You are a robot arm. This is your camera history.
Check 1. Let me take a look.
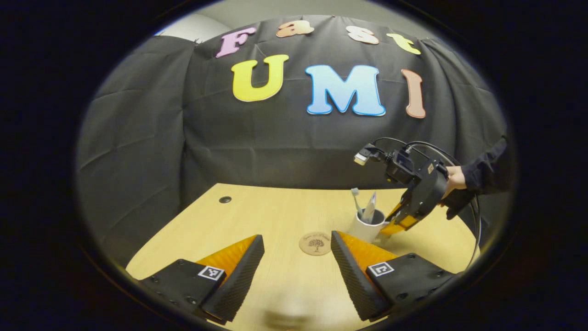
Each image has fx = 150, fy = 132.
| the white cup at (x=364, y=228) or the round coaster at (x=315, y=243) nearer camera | The white cup. |
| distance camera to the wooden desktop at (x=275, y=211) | 544 mm. |
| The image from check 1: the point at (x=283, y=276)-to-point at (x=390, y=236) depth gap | 100 mm. |
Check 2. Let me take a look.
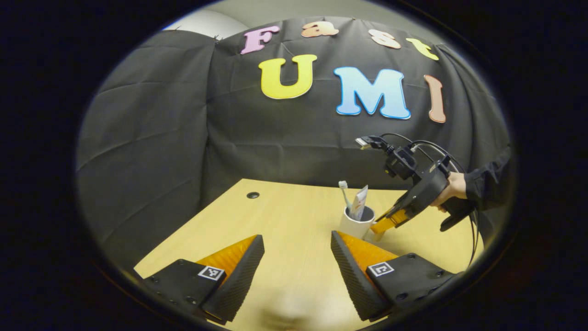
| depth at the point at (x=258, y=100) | 751 mm. |
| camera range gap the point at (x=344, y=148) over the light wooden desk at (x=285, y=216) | 239 mm. |
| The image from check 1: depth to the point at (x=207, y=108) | 726 mm. |
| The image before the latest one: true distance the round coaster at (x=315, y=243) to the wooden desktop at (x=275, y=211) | 224 mm. |
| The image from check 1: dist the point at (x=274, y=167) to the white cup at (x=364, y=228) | 607 mm. |
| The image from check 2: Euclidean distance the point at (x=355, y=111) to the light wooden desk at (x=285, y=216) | 672 mm. |
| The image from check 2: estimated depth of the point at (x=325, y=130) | 744 mm. |
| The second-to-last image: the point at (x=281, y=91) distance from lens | 673 mm. |
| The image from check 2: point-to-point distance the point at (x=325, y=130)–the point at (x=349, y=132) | 135 mm. |
